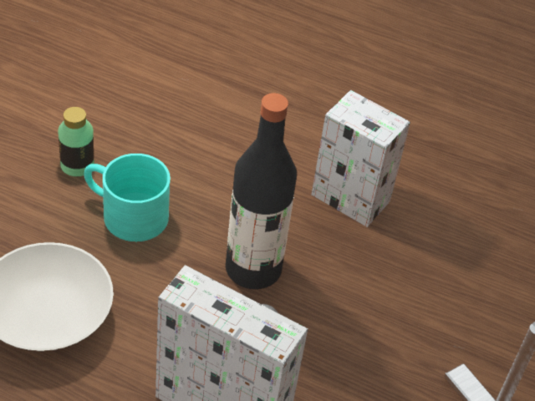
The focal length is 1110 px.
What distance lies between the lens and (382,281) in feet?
4.883

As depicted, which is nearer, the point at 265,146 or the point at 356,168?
the point at 265,146

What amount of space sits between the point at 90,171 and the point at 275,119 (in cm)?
34.4

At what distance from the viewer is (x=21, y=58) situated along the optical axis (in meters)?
1.717

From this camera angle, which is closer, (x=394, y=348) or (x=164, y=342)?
(x=164, y=342)

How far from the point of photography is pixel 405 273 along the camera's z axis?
1501 millimetres

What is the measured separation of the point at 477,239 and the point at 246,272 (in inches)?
13.51

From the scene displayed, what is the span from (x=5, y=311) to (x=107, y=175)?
0.225 m

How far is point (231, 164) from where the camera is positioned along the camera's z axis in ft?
5.274

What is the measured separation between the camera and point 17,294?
1.416m

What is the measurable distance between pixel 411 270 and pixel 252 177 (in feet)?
1.013

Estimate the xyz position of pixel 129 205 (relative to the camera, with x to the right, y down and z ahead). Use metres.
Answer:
(-0.178, 0.006, 1.441)

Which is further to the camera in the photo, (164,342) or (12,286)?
(12,286)

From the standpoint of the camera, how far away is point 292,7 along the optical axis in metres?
1.859

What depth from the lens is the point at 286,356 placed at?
45.45 inches

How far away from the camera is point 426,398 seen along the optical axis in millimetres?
1373

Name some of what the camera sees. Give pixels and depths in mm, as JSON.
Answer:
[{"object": "bowl", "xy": [52, 296], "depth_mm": 1420}, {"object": "box", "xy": [359, 157], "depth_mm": 1474}]

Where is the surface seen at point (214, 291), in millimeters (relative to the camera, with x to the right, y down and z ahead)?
(-57, 99, 1201)
